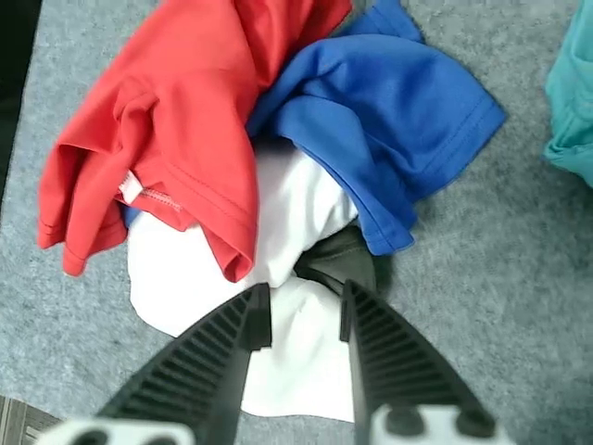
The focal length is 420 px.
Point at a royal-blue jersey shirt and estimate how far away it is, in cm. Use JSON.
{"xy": [389, 120], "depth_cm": 25.0}
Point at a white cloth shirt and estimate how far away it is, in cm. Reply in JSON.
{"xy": [185, 278], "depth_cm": 24.5}
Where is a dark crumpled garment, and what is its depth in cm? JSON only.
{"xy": [345, 264], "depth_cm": 24.6}
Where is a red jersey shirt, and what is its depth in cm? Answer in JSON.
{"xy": [176, 111], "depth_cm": 20.1}
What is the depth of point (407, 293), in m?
0.258
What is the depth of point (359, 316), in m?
0.104
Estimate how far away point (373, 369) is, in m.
0.085
